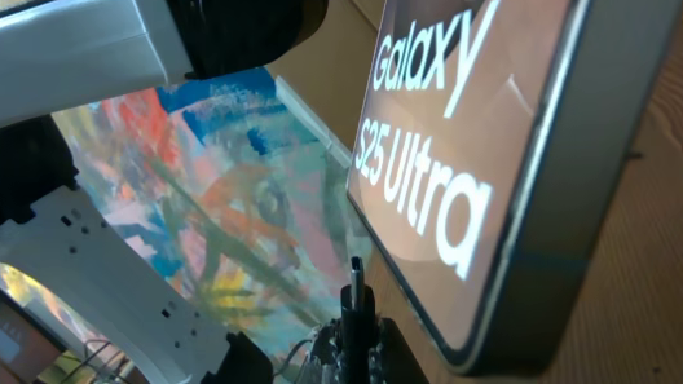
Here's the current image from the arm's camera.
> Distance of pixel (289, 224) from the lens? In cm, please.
107.5
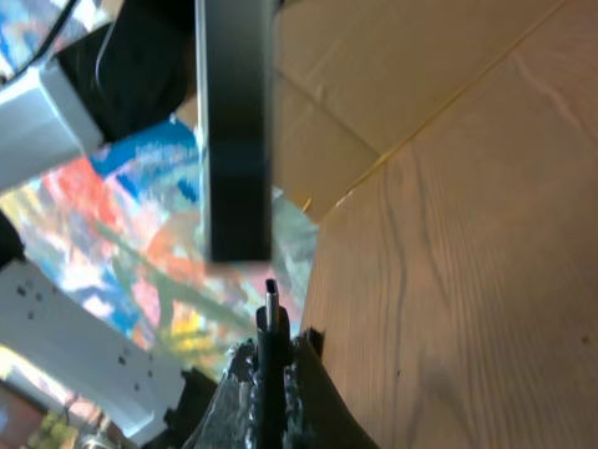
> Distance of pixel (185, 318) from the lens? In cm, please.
125.2
